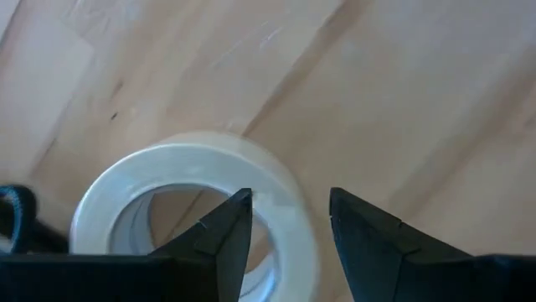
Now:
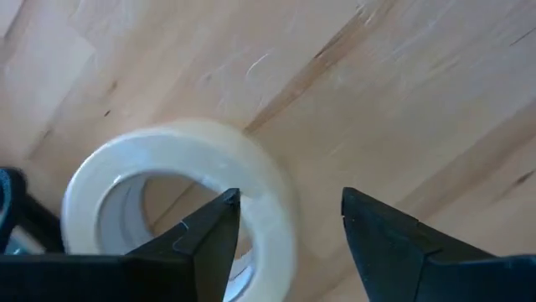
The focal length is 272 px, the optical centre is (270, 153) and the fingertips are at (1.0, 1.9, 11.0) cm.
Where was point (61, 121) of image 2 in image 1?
[65, 129]
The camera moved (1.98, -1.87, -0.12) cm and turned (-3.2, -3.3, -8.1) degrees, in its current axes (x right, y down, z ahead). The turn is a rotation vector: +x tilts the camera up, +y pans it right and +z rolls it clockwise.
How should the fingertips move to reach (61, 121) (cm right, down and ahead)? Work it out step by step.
Same point in image 1: (65, 129)
Lens distortion: small
With the camera's turn undone = (65, 129) rotated by (3.2, 3.3, 8.1) degrees = (93, 88)
Parallax in y = 88 - 121 = -33 px
Pixels from centre = 88 - 153 = -65 px
Depth = (focal length × move down - pixels from centre × move ahead) / parallax = (272 × (-1.87) - (-65) × (-0.12)) / (-33) = (-508.64 - 7.8) / (-33) = -516.44 / (-33) = 15.6 cm
Right of the camera = (x - centre x) × depth / focal length = (61 - 270) × 15.6 / 272 = -12.0 cm
Down from the camera = (y - centre y) × depth / focal length = (121 - 153) × 15.6 / 272 = -1.8 cm
From the fingertips = (right, down, depth) - fingertips = (-12.0, -1.8, 15.6) - (1.0, 1.9, 11.0) = (-13.0, -3.7, 4.6) cm
Is that point where the fingertips would close? no
